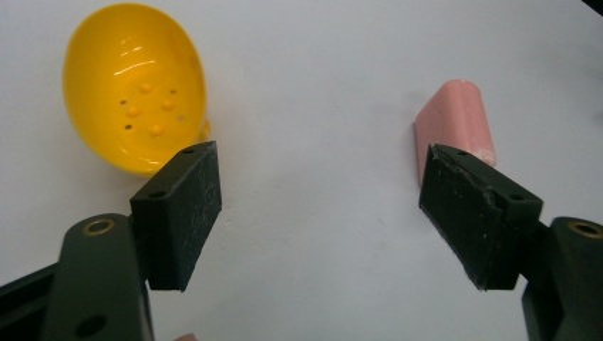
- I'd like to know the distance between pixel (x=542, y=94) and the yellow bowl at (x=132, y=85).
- 38.5 cm
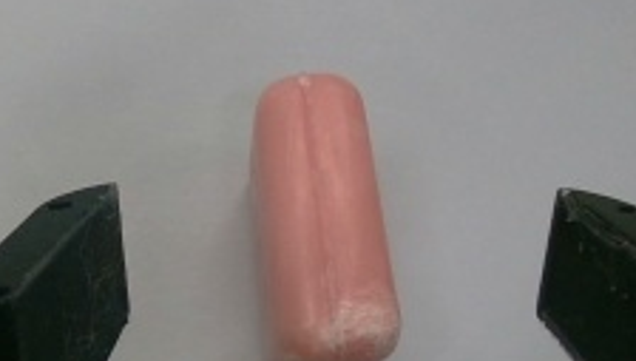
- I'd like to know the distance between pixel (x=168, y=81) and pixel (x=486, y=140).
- 11.5 cm
